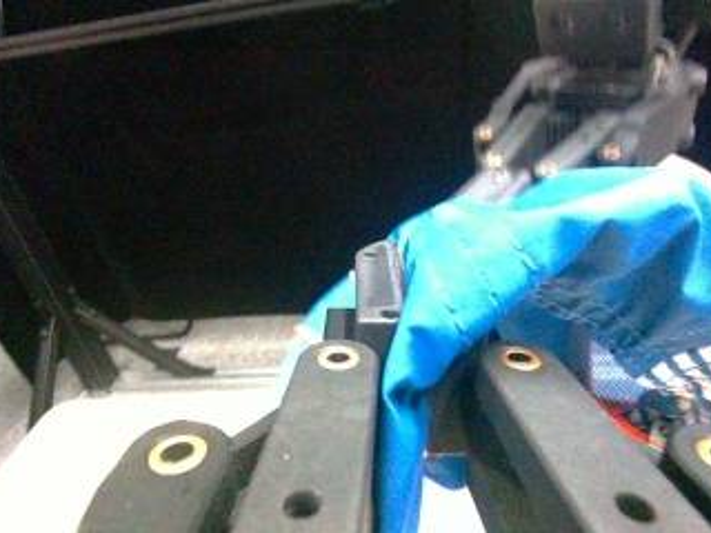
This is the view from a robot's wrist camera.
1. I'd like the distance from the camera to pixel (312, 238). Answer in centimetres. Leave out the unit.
134.6
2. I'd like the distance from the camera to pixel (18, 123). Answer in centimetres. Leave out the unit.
124.0
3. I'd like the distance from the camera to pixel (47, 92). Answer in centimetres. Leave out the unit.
119.4
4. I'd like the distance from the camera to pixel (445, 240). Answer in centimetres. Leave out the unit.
8.3
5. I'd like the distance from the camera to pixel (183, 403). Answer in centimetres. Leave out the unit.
54.4
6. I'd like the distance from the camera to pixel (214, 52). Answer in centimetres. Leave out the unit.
109.9
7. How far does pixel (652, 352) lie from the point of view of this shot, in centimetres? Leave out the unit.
10.3
